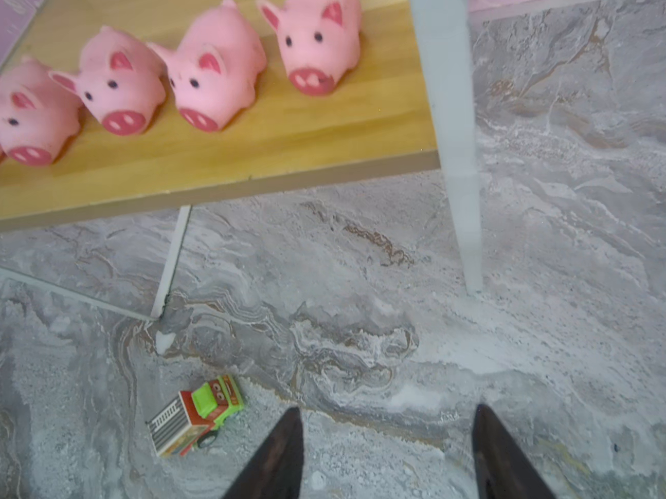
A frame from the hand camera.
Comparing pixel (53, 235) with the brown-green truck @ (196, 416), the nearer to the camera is the brown-green truck @ (196, 416).
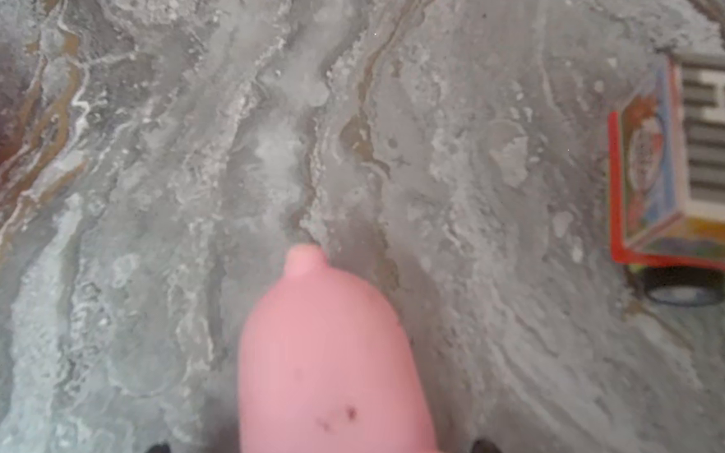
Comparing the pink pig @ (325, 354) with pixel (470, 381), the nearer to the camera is the pink pig @ (325, 354).
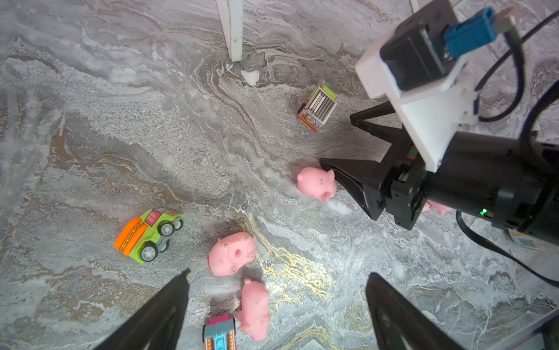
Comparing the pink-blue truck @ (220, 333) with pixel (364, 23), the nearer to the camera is the pink-blue truck @ (220, 333).
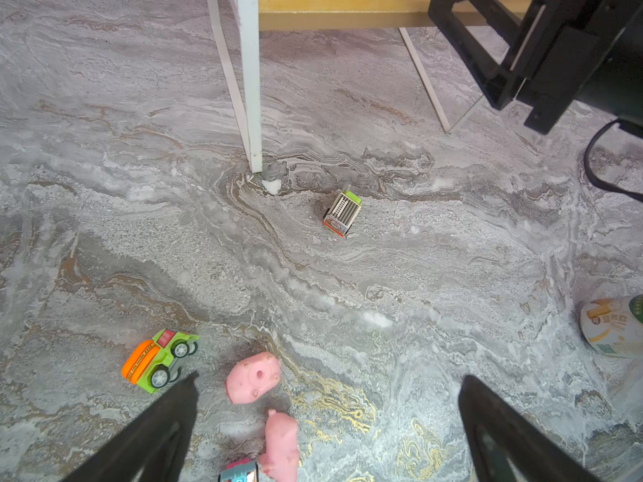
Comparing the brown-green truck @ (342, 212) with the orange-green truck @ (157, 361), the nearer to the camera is the orange-green truck.
